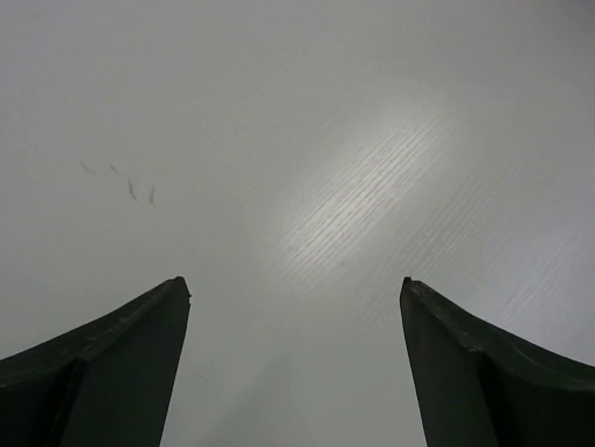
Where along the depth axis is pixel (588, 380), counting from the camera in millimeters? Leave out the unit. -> 65
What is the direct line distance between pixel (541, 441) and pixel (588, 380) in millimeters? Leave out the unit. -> 13
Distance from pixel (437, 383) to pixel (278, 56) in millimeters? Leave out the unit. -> 345
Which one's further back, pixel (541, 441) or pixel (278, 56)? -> pixel (278, 56)
